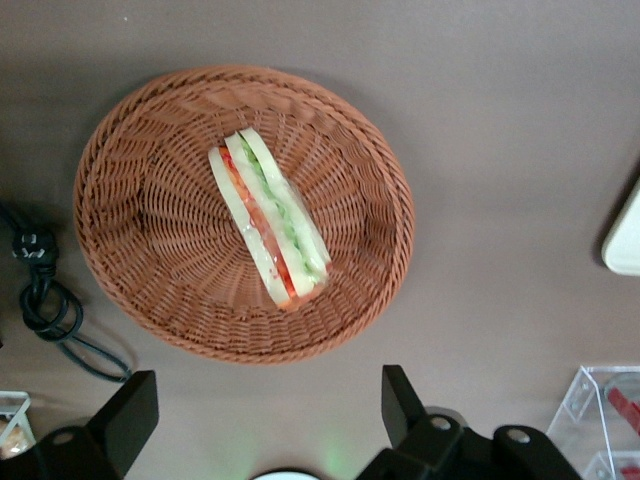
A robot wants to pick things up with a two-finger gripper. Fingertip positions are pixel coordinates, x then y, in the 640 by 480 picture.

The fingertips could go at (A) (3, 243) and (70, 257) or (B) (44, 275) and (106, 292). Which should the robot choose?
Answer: A

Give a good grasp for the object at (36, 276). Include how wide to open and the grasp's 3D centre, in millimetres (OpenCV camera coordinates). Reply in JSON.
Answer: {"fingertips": [[3, 246], [71, 258]], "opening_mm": 63, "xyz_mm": [-283, 7, 383]}

